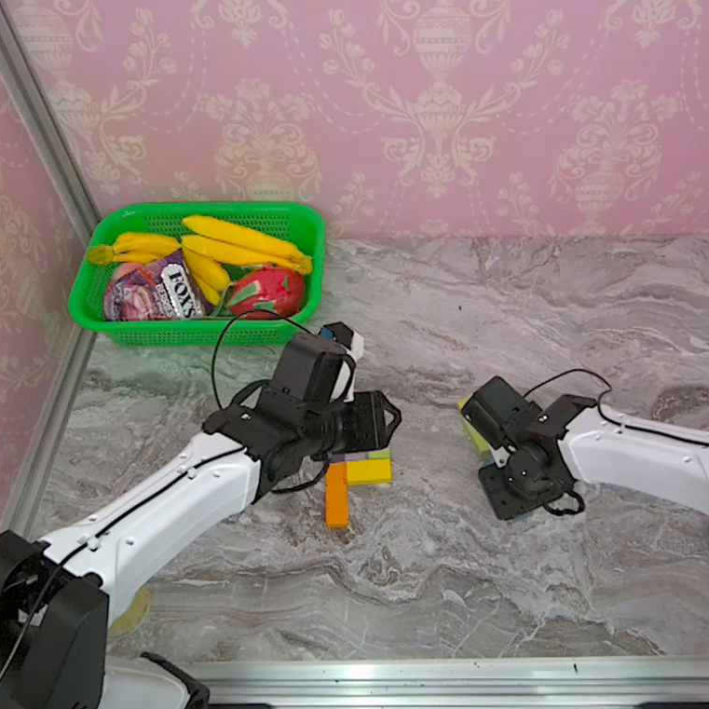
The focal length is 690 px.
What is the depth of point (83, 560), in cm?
45.6
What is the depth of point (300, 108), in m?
1.045
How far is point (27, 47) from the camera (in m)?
0.973
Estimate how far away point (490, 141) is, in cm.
108.7
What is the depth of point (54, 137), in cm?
105.6
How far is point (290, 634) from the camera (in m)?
0.828
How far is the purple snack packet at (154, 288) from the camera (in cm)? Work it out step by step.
True size ~ 13.9 cm
Edges: (108, 295), (201, 282)
Apparent size = sqrt((201 - 108)**2 + (295 - 282)**2) = 94 px
Depth = focal length * true size / apparent size = 690 * 13.9 / 94 = 102.0 cm
